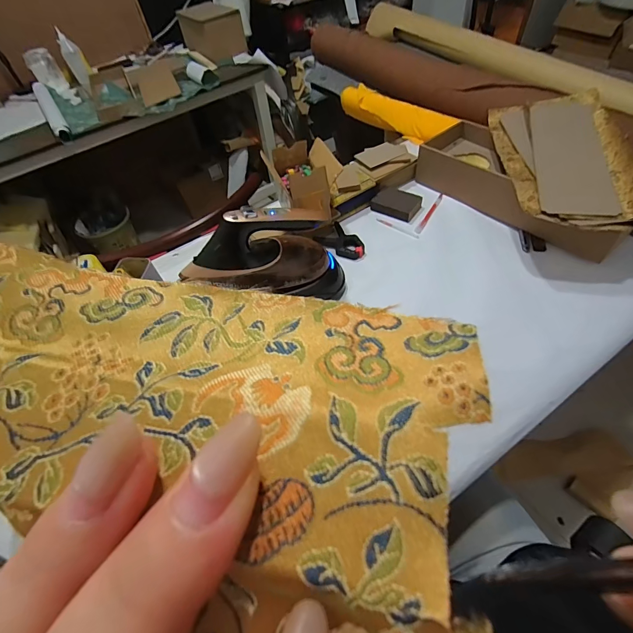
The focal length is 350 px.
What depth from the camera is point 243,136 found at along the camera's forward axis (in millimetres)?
1810

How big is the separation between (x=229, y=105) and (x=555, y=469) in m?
2.068

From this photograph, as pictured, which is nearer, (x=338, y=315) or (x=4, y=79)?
(x=338, y=315)

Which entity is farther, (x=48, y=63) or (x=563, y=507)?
(x=48, y=63)

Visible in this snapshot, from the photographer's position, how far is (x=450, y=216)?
75.8 centimetres

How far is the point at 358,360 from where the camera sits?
8.6 centimetres

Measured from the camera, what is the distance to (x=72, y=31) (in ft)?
5.554

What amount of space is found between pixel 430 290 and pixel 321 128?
182.5 centimetres

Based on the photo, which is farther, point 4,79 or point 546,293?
point 4,79

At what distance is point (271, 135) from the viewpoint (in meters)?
1.683

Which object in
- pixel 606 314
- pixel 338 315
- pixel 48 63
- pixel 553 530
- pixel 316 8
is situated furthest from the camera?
pixel 316 8

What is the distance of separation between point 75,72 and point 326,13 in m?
1.358

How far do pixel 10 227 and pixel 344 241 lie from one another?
1496 mm

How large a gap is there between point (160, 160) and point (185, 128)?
9.83 inches

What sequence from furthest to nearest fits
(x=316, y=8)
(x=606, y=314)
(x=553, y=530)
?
(x=316, y=8), (x=553, y=530), (x=606, y=314)

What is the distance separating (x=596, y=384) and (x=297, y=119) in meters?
1.799

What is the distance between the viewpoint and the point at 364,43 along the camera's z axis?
1.194 meters

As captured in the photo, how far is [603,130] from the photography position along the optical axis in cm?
70.0

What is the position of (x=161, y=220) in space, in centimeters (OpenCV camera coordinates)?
(-100.5, -62.2, 226.1)

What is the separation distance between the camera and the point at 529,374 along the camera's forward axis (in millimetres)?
541

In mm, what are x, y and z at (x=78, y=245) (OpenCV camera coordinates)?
(-1264, -376, 1856)

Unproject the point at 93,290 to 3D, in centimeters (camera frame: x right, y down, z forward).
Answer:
(-6.9, -0.8, 10.9)

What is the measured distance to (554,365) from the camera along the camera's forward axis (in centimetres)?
54.7
